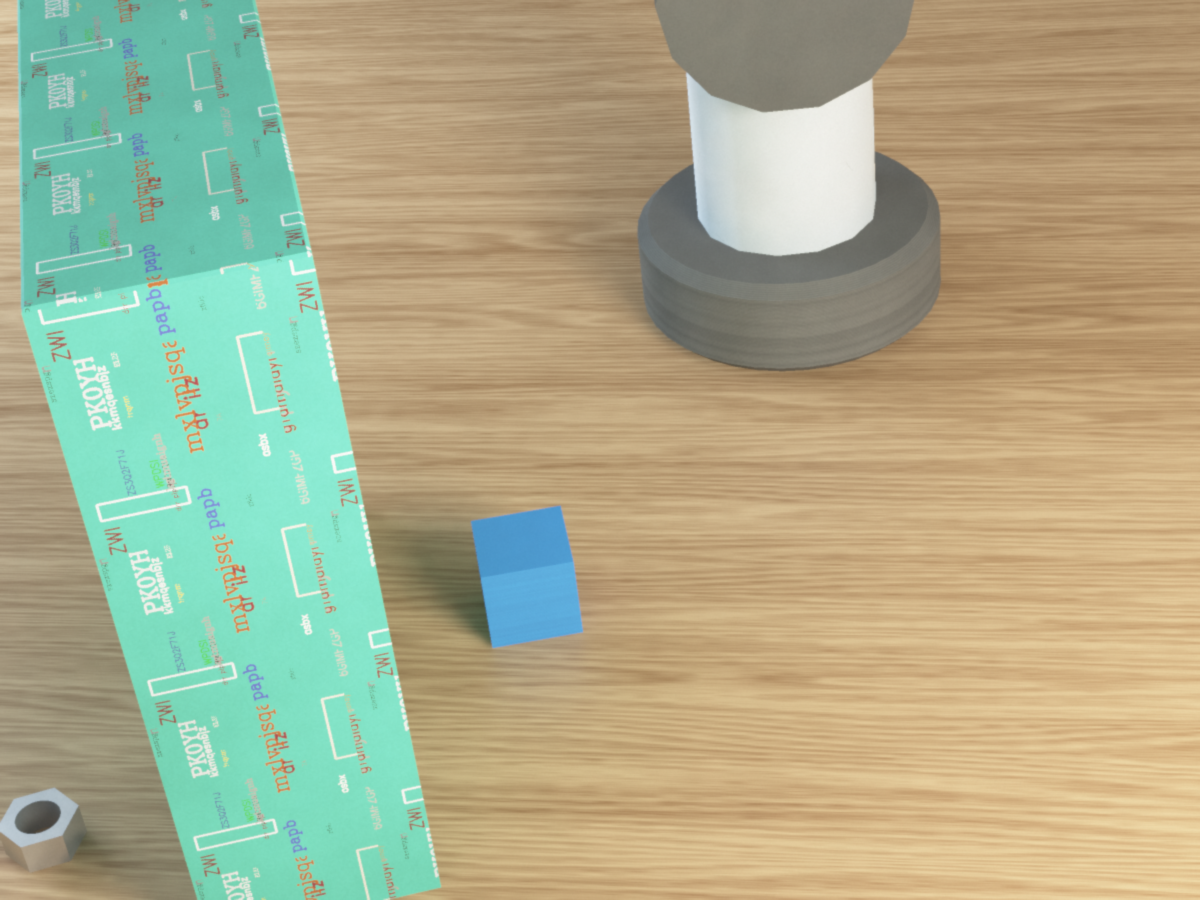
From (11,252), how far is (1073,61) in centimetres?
43.3

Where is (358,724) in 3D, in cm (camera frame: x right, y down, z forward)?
(-5.9, 6.7, 54.1)

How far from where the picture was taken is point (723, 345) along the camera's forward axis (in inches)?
29.52

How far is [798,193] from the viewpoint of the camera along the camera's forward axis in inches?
28.85

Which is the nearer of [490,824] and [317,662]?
[317,662]

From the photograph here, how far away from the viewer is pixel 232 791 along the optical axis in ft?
1.788

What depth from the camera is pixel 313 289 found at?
18.49 inches

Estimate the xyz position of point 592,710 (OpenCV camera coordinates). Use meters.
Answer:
(-0.002, 0.074, 0.629)

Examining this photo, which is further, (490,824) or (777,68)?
(777,68)

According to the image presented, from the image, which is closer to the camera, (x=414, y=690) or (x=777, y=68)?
(x=414, y=690)

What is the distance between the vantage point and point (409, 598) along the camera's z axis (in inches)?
26.63

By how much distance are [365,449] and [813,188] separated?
6.75 inches

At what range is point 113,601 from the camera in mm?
505

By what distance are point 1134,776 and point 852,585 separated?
0.109 meters

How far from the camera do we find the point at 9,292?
845 millimetres

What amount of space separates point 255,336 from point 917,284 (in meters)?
0.333

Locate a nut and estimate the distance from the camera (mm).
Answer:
(37,818), 610 mm

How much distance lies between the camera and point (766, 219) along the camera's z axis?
2.427ft
